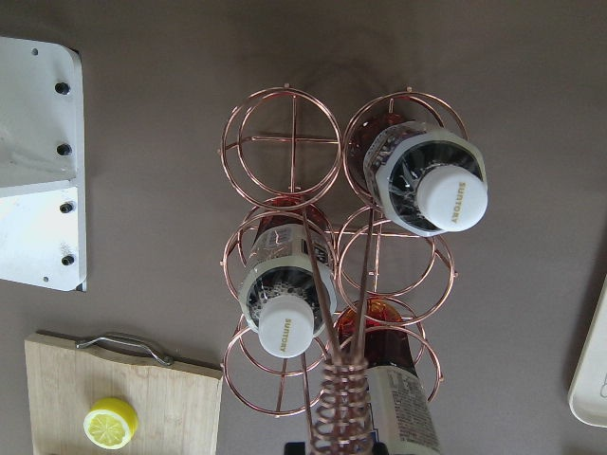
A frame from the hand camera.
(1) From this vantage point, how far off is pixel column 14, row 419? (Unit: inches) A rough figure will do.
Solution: about 23 inches
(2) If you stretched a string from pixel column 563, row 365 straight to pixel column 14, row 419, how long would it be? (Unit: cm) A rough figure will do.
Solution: about 68 centimetres
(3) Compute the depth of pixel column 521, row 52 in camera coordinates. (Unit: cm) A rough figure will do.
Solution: about 38 centimetres
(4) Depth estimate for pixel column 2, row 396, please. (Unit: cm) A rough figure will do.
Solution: about 57 centimetres
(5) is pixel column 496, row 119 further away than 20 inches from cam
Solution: no
